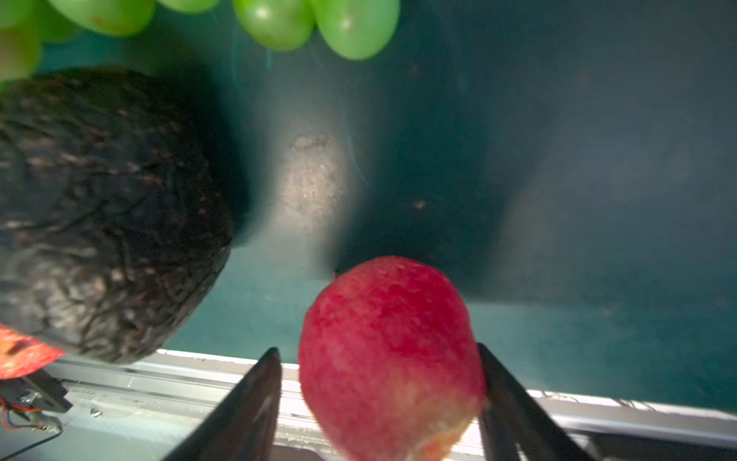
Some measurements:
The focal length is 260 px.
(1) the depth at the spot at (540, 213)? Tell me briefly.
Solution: I'd say 0.085 m.
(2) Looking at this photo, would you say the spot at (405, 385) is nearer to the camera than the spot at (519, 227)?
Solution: Yes
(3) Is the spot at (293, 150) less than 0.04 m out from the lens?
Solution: No
